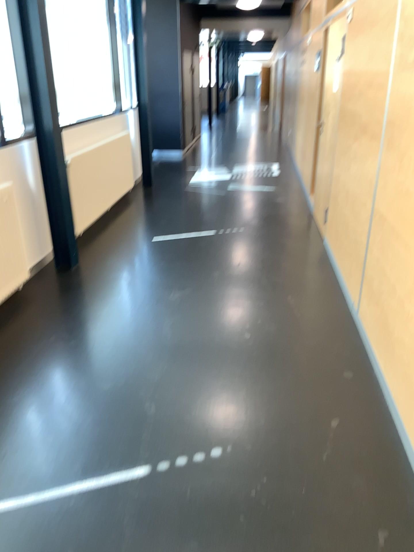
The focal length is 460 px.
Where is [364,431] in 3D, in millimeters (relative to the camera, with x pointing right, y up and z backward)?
(746, -760, -2168)

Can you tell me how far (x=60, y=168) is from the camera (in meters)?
3.90

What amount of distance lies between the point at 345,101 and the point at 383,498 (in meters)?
2.95

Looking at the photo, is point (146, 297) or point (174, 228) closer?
point (146, 297)

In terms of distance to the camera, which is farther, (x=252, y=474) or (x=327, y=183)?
(x=327, y=183)

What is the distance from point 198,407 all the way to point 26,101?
2.66 m

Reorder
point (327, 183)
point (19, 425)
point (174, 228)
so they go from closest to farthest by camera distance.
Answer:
1. point (19, 425)
2. point (327, 183)
3. point (174, 228)

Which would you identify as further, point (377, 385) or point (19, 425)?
point (377, 385)

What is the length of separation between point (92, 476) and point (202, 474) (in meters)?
0.46

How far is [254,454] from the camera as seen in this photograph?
2031mm

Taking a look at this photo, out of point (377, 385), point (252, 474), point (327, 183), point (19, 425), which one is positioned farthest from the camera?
point (327, 183)

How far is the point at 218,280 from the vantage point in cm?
377

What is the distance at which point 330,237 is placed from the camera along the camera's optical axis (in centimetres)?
416

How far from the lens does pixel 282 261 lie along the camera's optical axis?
4160 mm

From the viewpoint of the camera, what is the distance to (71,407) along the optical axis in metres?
2.33

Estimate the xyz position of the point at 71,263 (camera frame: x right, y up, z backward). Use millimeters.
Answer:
(-1185, 61, -4039)

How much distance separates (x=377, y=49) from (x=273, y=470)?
243 centimetres

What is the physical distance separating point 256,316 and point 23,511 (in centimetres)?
187

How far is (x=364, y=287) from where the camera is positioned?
9.21 feet

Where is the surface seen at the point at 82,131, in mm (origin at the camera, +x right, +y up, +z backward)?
(-1300, 1450, -4816)

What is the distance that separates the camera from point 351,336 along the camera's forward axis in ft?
9.67

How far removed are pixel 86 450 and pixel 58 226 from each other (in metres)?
2.39

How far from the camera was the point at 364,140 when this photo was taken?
9.69 ft
